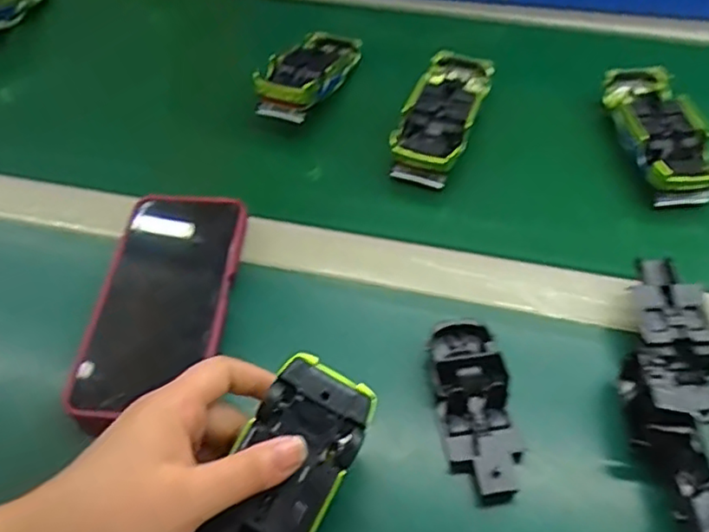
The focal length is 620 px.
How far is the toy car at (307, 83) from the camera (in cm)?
52.8
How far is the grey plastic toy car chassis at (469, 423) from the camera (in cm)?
35.2
